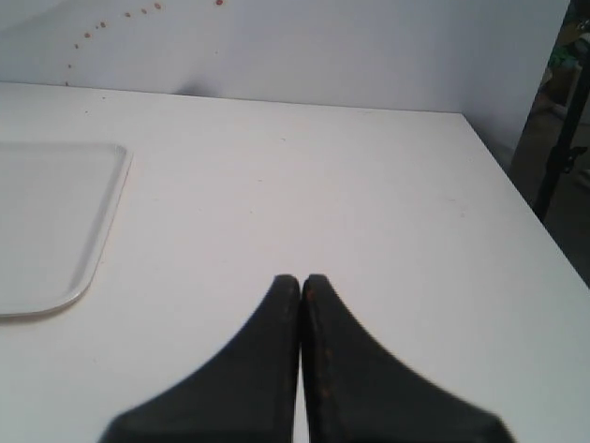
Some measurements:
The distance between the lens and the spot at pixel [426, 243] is 40.8 cm.
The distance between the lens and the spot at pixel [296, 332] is 9.4 cm.
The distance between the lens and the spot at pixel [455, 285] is 36.4 cm.
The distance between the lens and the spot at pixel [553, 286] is 37.2 cm.
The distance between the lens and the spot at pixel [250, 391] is 6.5 cm.
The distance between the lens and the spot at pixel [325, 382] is 6.9 cm.
